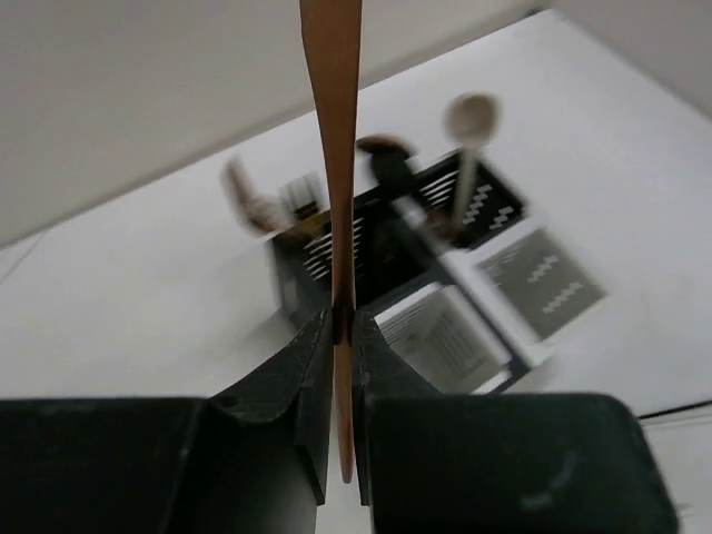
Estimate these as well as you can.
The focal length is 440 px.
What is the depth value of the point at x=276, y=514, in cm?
about 6.1 cm

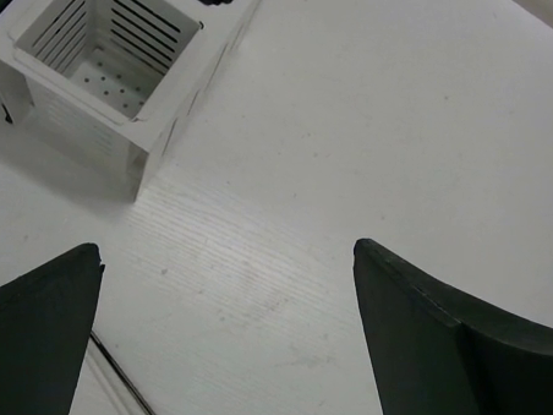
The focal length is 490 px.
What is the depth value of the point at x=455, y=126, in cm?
about 49.9 cm

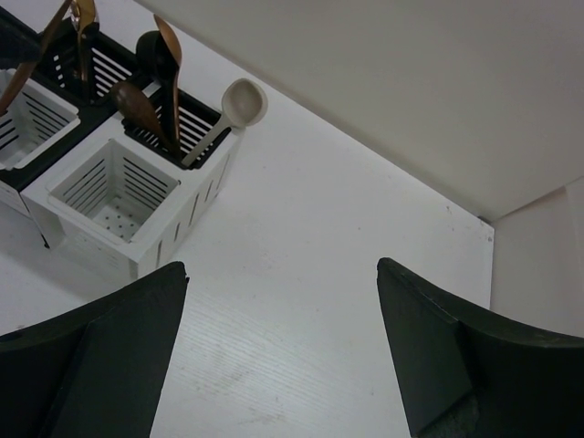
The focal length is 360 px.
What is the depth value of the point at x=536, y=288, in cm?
about 54.0 cm

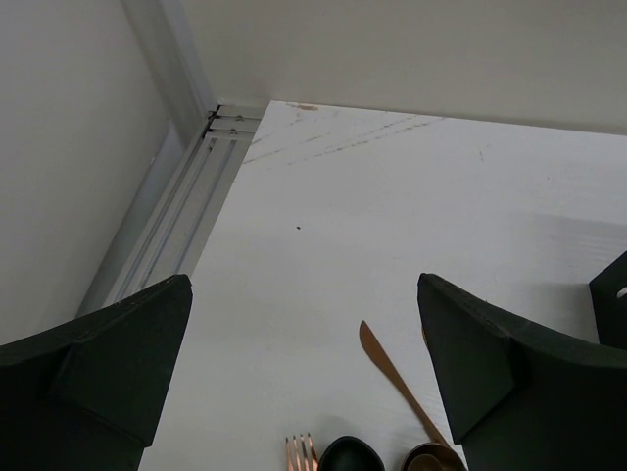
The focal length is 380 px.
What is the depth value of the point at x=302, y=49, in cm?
about 47.8 cm

